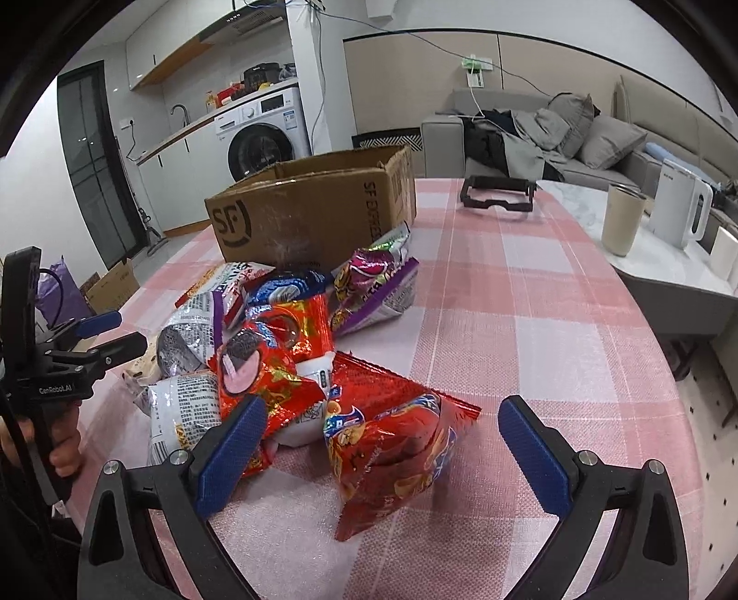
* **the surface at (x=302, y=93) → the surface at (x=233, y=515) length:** 1.727 meters
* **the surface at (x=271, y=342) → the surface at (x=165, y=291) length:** 0.323 meters
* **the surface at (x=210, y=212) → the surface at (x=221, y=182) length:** 1.905 meters
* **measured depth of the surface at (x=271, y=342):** 0.145 meters
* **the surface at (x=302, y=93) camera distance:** 1.130 meters
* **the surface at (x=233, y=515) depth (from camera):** 0.117 meters
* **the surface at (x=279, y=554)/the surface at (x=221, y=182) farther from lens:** the surface at (x=221, y=182)
